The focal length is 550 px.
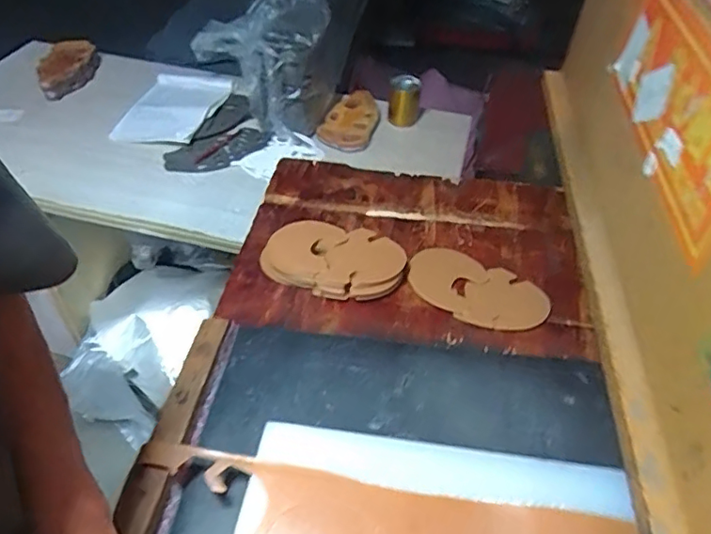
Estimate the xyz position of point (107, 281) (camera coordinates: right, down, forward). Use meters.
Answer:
(-0.671, 0.039, 1.496)

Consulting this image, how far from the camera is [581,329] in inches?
26.69

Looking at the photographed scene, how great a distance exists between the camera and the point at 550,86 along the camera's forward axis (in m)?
0.919

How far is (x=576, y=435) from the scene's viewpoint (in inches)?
22.30

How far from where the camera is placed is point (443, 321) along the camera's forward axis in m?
0.683

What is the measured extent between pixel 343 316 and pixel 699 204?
1.293ft

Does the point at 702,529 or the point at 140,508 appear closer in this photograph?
the point at 702,529

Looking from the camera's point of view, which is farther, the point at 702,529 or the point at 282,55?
the point at 282,55

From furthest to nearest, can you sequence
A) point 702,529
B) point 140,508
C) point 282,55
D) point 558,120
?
point 282,55
point 558,120
point 140,508
point 702,529

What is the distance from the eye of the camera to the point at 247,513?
1.583ft

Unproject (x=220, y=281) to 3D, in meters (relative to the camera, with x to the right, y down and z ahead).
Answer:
(-0.341, 0.037, 1.395)

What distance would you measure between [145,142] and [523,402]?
95.5 cm

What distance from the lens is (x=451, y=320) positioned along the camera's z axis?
26.89 inches

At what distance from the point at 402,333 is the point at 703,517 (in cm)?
35.3

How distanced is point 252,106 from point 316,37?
0.694 feet

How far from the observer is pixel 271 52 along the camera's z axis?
1073 millimetres

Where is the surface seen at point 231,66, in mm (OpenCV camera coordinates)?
(-281, -456, 1256)

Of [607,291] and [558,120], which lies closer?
[607,291]

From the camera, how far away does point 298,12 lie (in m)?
1.187

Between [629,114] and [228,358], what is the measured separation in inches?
20.92

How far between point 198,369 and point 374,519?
0.806ft

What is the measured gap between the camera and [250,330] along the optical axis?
0.662 metres

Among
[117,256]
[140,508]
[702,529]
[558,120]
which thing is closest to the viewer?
[702,529]
